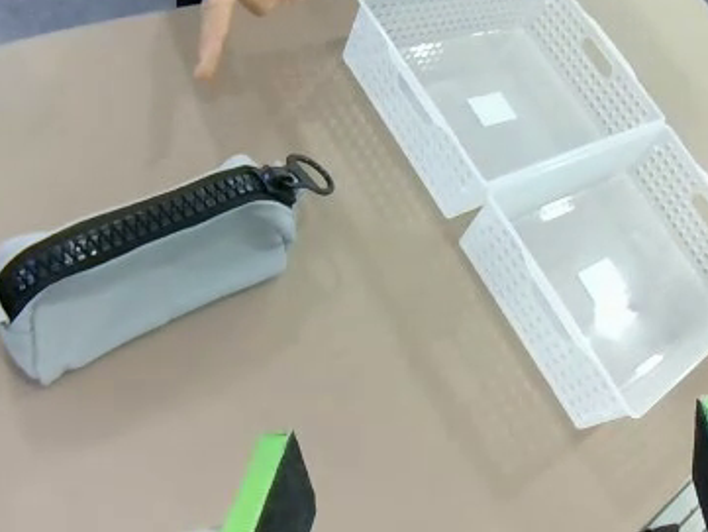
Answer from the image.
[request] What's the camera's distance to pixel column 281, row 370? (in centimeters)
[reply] 49.8 cm
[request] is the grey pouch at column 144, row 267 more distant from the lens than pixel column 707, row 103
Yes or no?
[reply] no
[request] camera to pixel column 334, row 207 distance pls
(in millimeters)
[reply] 577 mm
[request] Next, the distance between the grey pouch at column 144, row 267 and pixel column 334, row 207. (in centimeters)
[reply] 18.7 cm
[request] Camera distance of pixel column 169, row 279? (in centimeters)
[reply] 46.5 cm
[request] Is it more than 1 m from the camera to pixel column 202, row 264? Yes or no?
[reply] no
